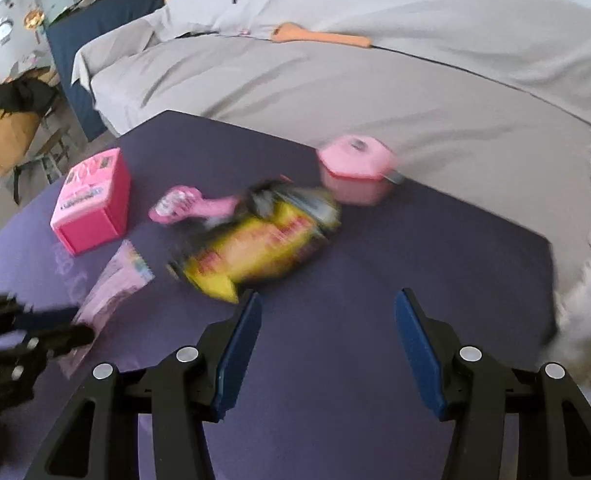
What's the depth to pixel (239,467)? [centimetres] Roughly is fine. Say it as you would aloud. thirteen centimetres
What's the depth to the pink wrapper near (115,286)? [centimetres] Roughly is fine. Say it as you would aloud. eighteen centimetres
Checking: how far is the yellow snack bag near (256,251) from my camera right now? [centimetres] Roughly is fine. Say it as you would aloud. twenty centimetres
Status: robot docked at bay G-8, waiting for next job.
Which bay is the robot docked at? Bay G-8
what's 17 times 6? 102
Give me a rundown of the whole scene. A dark purple-blue table holds a pink box, a pink toy brush or spoon-like item, a small pink pot-shaped toy, a yellow and black packet and a pale pink wrapper. Black gripper fingers with blue pads reach in from the bottom, and another black mechanism is at the left edge. Behind the table is a surface covered in pale fabric with an orange utensil-like item on it.
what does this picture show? A robot gripper over a dark table with pink toy-like items and a yellow snack-style packet, next to a fabric-covered surface.
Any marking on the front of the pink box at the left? Yes, it has white lettering or artwork printed on its lighter pink face.
